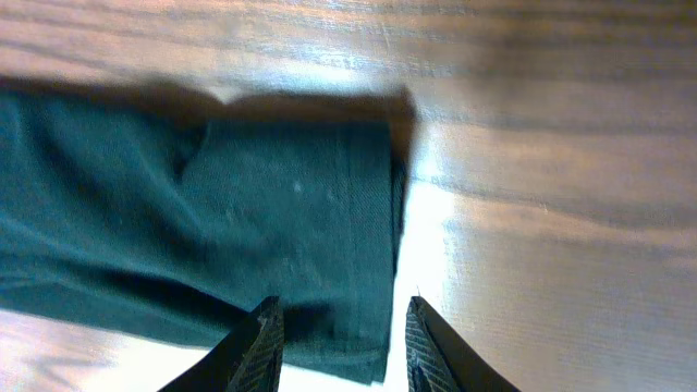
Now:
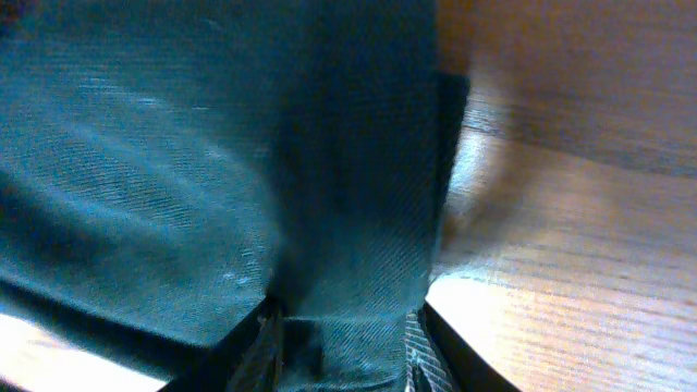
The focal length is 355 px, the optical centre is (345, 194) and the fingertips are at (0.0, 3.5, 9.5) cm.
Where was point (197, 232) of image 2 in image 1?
[269, 239]
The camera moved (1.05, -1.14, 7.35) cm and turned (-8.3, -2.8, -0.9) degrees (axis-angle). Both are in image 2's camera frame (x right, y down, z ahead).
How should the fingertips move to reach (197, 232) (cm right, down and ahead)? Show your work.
Same point in image 1: (269, 239)
Lens distortion: small
Without the rotation = (269, 239) rotated by (8.3, 2.8, 0.9) degrees = (287, 186)
Shift in x = 287 - 197 = 90 px
Pixels from centre = 287 - 345 = -58 px
Depth = (focal length · move right - pixels from centre · move ahead) / shift = (355 · 1.05 - (-58) · 7.35) / 90 = (372.75 - (-426.3)) / 90 = 799.05 / 90 = 8.9 cm
Right of the camera = (x - centre x) · depth / focal length = (197 - 345) · 8.9 / 355 = -3.7 cm
Down from the camera = (y - centre y) · depth / focal length = (232 - 194) · 8.9 / 355 = 1.0 cm
From the fingertips = (right, down, depth) - fingertips = (-3.7, 1.0, 8.9) - (0.0, 3.5, 9.5) = (-3.7, -2.5, -0.6) cm
Is that point where the fingertips would close? no
